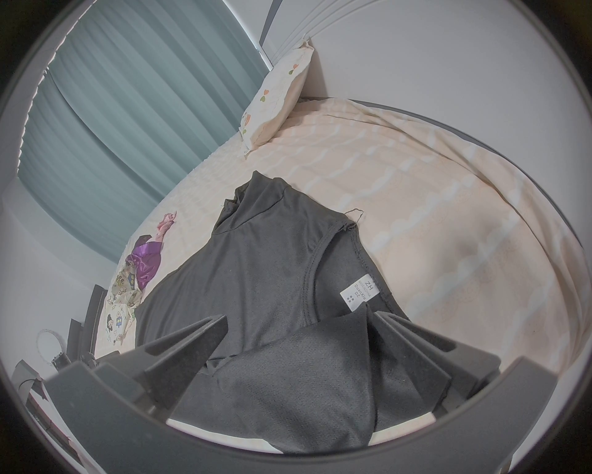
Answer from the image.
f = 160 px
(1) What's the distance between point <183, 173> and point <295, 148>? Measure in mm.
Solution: about 1483 mm
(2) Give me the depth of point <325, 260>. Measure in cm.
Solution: about 16.9 cm
